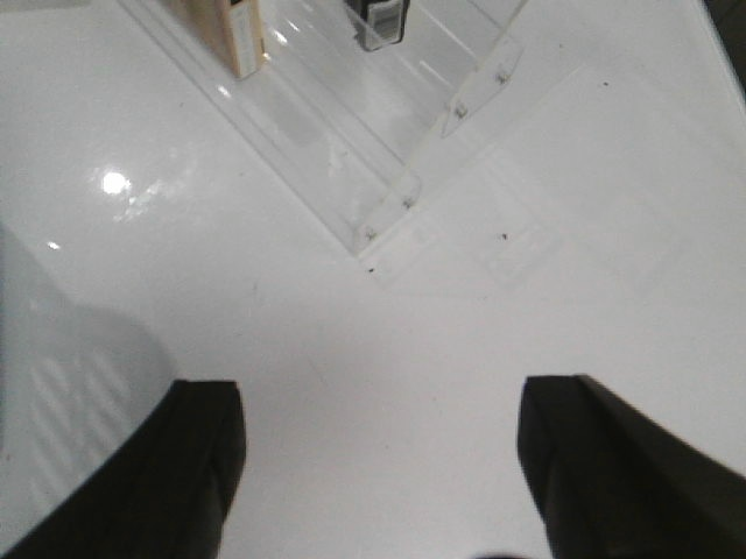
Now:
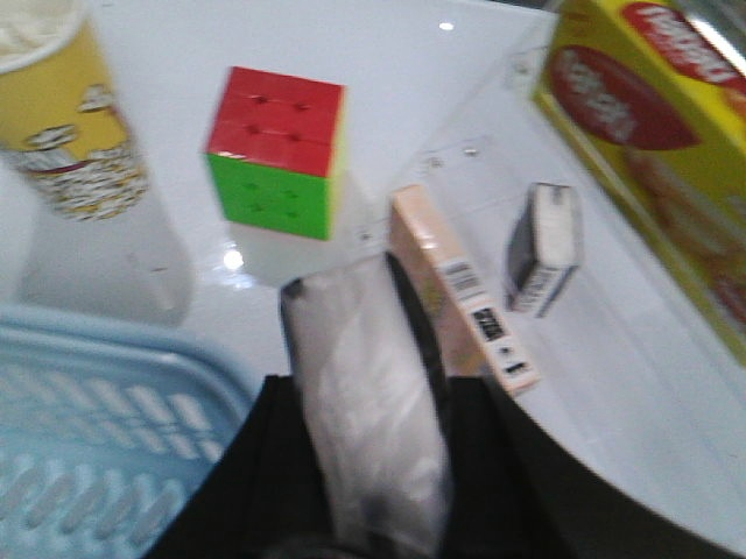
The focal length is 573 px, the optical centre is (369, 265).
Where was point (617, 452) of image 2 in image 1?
[397, 74]
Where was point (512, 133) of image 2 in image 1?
out of view
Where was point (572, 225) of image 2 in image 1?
out of view
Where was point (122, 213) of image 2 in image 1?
out of view
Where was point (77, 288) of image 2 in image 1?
out of view
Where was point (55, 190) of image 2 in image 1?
out of view
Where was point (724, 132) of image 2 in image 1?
out of view
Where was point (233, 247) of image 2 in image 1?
out of view
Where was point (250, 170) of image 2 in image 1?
out of view
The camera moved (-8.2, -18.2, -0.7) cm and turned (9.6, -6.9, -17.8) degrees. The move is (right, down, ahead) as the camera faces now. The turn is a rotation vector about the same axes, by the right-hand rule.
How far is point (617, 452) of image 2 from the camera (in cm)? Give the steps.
In image 1: (397, 74)
Lens distortion: small
Corrected for the turn = (397, 74) rotated by (-9.6, 6.9, 17.8) degrees = (505, 200)
Shift in y = 200 - 452 = -252 px
Pixels from centre = 200 - 265 = -65 px
Depth = (focal length × move down - pixels from centre × move ahead) / shift = (573 × (-18.2) - (-65) × (-0.7)) / (-252) = (-10428.6 - 45.5) / (-252) = -10474.1 / (-252) = 41.6 cm
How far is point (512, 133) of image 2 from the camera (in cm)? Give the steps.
In image 1: out of view, so can't triangulate
Estimated depth ≈ 55.1 cm
